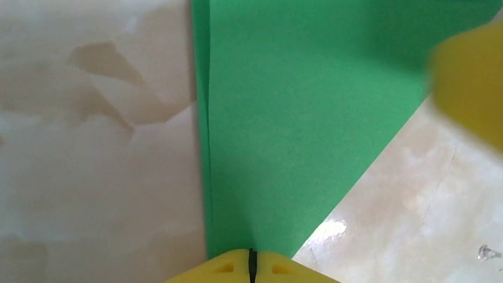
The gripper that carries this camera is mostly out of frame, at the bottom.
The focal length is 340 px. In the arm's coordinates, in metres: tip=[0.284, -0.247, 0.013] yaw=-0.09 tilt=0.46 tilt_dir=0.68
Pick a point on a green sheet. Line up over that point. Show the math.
Green sheet: pixel (316, 29)
Spot straight below the gripper: (250, 266)
Offset right in the picture ≈ 0.017 m
Offset up in the picture ≈ 0.065 m
Picture right, in the arm's axes = (cos(yaw), sin(yaw)) = (cos(-0.09), sin(-0.09)) = (0.996, -0.090)
Picture up, in the arm's axes = (-sin(yaw), cos(yaw)) = (0.090, 0.996)
Move = offset right · picture right + offset up · picture up = 0.017 · (0.996, -0.090) + 0.065 · (0.090, 0.996) = (0.023, 0.063) m
Target = tip + move = (0.284, -0.247) + (0.023, 0.063) = (0.307, -0.184) m
Distance to move = √(0.023² + 0.063²) = 0.067 m
Lined up already (within 0.02 m)? 0.067 ≥ 0.02, so no
